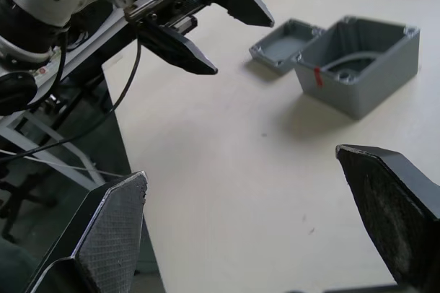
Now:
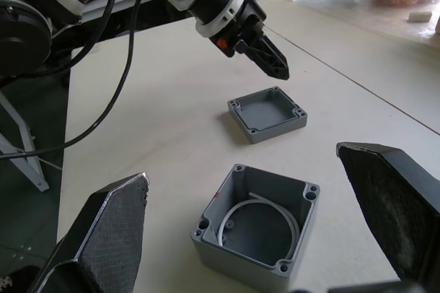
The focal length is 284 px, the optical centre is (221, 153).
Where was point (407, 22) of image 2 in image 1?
out of view
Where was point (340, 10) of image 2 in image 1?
out of view
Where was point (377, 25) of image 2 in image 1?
out of view
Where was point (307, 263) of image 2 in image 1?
hidden
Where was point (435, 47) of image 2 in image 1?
out of view
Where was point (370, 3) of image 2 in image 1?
out of view
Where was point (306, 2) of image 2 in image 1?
out of view
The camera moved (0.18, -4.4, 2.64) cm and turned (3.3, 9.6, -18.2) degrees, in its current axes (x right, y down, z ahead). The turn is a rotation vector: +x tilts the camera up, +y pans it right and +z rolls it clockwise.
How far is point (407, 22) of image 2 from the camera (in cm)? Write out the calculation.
In image 1: out of view, so can't triangulate
Depth ≈ 51.9 cm
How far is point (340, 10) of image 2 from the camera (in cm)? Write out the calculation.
In image 1: out of view, so can't triangulate
Depth ≈ 59.1 cm
